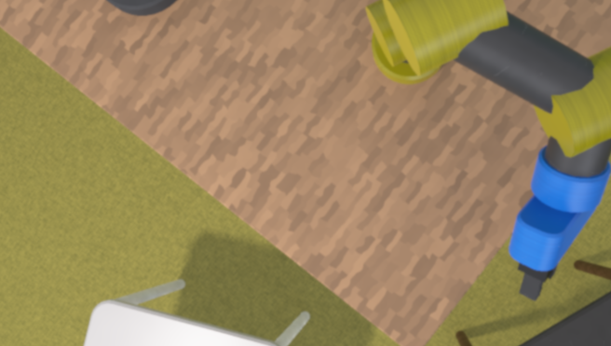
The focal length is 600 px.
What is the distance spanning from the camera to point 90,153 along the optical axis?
185.0 cm

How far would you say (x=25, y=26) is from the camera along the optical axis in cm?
94.7

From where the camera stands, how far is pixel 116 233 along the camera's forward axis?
182.1 centimetres

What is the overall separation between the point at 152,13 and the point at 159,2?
0.103 ft

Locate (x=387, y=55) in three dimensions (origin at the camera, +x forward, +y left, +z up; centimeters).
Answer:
(74.6, -10.3, 14.6)

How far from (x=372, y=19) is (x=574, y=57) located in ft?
0.86

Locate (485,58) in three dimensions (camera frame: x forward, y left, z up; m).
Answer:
(0.540, -0.164, 0.104)

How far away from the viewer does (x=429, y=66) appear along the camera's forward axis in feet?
1.79

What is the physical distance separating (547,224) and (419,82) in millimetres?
314

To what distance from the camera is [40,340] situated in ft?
6.02

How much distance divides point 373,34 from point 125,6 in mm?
360

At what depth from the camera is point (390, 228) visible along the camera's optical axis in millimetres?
844

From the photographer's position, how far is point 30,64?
189.8 centimetres

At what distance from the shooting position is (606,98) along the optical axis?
53.5cm

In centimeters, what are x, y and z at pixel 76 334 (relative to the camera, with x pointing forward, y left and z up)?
(181.9, 67.9, -48.0)

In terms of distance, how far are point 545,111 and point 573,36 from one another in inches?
12.10

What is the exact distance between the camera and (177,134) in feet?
2.95
